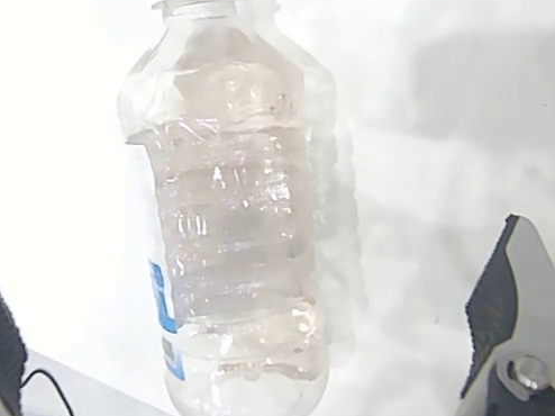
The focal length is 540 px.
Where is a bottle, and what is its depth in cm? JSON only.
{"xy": [212, 105], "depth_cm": 17.0}
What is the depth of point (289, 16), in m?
0.21
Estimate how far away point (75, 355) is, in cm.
30.8
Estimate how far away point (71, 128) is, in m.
0.26
